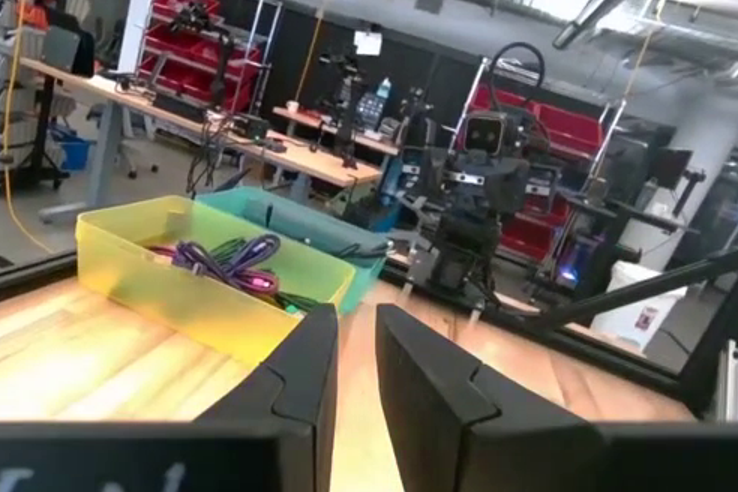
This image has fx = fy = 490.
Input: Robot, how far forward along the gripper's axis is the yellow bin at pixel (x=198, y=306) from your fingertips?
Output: Around 29.4 cm forward.
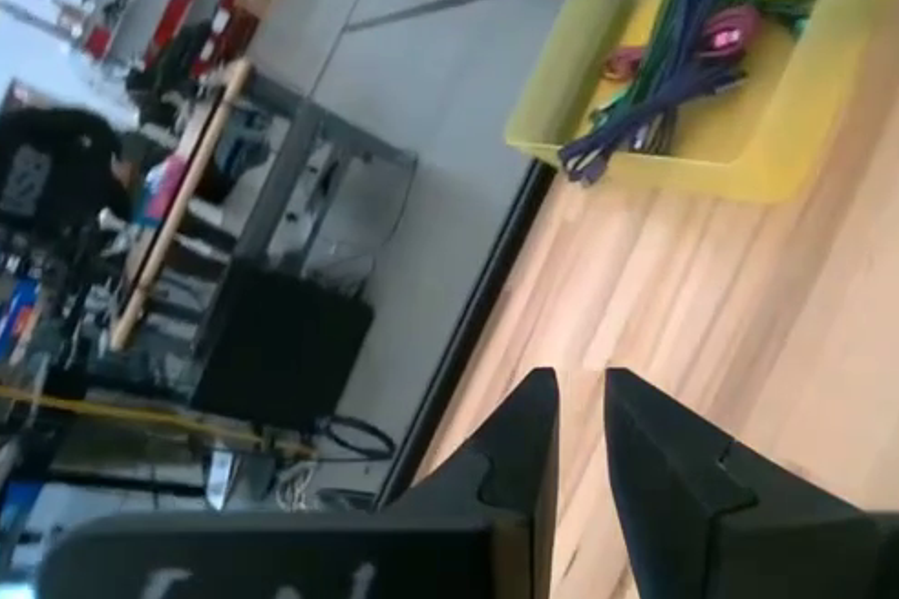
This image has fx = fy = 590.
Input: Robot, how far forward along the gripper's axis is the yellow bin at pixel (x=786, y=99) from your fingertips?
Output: Around 24.2 cm forward.
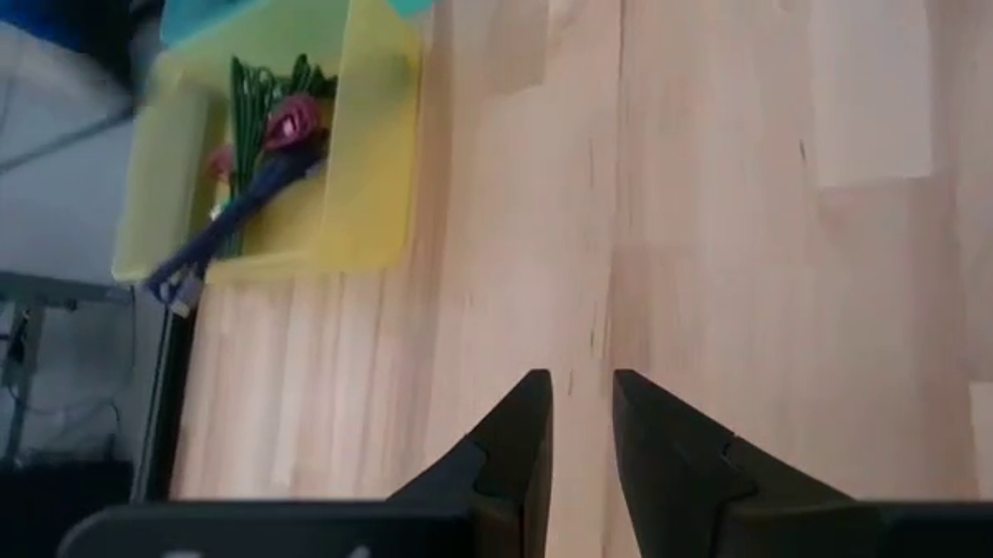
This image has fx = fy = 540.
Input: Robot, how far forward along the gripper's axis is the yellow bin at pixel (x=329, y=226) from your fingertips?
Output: Around 19.0 cm forward.
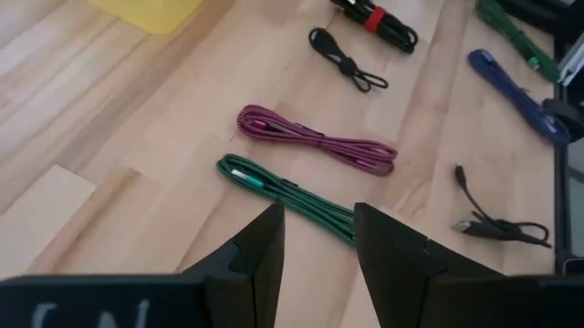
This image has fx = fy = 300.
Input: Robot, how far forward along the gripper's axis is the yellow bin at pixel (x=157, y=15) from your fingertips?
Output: Around 26.8 cm forward.
